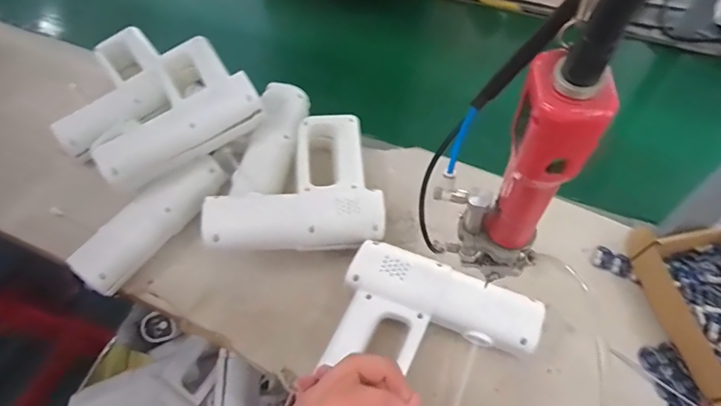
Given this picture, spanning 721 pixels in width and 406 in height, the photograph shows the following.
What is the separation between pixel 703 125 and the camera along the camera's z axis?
2.737ft

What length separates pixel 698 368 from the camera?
45.9cm

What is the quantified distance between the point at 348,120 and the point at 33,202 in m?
0.46

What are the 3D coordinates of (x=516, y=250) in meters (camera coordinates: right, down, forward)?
(0.115, 0.035, 0.326)

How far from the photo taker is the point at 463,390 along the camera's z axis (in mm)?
477

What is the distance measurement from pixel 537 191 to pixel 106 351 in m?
0.88

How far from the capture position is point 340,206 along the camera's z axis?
1.706ft

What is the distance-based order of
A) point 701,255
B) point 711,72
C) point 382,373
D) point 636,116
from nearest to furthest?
point 382,373 → point 701,255 → point 711,72 → point 636,116

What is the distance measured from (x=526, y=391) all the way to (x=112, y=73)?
79.5 centimetres

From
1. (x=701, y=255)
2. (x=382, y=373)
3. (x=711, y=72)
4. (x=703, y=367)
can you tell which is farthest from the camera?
(x=711, y=72)

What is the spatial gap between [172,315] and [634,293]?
55.0 centimetres

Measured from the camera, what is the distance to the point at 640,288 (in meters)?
0.52

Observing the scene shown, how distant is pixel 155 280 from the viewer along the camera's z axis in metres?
0.57

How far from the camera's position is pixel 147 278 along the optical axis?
0.57 meters

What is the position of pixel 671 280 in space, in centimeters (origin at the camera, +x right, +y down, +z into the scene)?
(34.4, 8.6, 49.0)

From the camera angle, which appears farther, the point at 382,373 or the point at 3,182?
the point at 3,182

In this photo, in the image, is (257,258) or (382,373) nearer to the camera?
(382,373)

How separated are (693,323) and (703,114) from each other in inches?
21.40

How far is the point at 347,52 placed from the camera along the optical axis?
1.08m

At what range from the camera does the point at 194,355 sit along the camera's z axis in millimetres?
782

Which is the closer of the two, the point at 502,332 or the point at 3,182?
the point at 502,332

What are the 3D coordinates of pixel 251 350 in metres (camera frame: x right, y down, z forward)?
(-0.126, 0.171, 0.514)

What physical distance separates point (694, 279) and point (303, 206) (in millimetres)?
451
